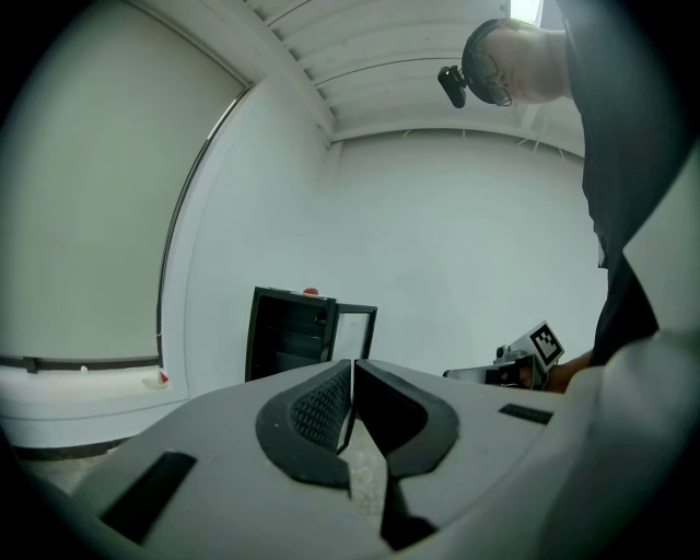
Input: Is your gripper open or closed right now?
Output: Its finger tips are together, so it looks closed.
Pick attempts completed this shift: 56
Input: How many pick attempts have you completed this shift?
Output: 56 pick attempts
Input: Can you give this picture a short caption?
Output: Person with head-mounted camera in a white room
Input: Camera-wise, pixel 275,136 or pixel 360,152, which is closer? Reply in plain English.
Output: That would be pixel 275,136.
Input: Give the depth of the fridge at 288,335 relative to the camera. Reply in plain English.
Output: It's 3.0 ft away.
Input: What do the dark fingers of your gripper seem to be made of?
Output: Black rubber or plastic
